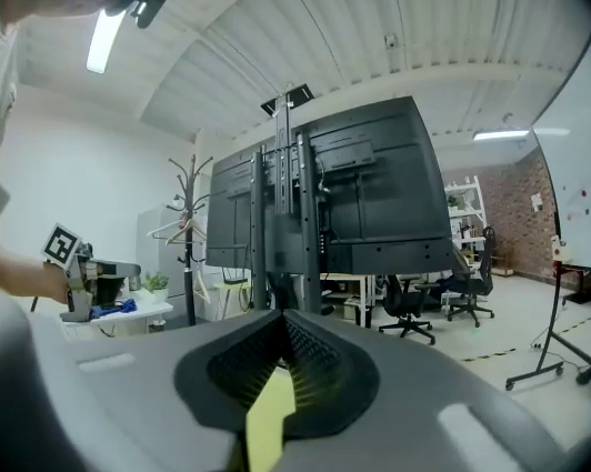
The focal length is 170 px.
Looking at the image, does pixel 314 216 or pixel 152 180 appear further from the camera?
pixel 152 180

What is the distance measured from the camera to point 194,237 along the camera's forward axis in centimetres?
107.5

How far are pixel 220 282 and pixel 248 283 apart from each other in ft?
1.17

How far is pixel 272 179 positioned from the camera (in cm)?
64.1

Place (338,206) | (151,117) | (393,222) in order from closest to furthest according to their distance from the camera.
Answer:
(393,222) → (338,206) → (151,117)

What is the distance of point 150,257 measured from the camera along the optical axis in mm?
1201

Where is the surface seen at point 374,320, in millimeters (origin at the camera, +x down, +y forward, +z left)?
(1163, 2090, -1100)

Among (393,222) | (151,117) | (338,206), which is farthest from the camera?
(151,117)

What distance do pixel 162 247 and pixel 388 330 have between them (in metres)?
2.55

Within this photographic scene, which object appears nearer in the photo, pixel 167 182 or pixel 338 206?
pixel 338 206

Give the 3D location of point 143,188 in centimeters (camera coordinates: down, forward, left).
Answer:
(-56.8, 153.3, 183.0)

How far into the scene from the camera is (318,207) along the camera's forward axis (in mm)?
610

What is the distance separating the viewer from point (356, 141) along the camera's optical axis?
499 millimetres

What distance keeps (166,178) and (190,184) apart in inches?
55.23

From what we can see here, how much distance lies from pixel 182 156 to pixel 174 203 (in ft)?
3.47

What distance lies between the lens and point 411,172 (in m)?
0.49

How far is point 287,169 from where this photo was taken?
606 mm

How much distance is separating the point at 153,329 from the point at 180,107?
8.385 ft

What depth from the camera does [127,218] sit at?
1354 mm

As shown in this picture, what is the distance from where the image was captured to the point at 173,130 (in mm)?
1846

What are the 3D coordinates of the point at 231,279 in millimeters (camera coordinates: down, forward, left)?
(519, 1869, 749)

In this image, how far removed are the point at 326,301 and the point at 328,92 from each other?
3.21 meters

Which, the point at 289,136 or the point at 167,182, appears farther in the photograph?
the point at 167,182
